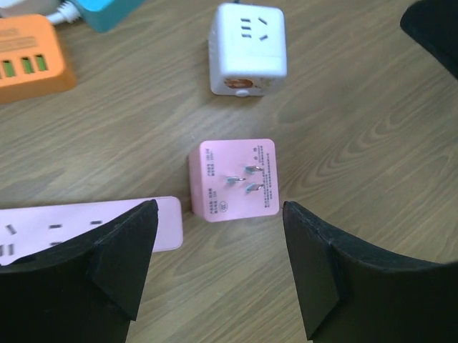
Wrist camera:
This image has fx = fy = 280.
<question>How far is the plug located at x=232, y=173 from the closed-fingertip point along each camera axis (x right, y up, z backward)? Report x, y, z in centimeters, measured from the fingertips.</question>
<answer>(0.7, 1.8, -5.9)</answer>
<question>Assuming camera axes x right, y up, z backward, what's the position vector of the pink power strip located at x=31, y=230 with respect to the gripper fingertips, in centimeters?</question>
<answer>(-14.0, -2.4, -5.2)</answer>
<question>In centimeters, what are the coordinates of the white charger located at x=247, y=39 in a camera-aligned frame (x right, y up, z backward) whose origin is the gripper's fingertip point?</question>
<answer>(1.8, 12.2, -6.8)</answer>
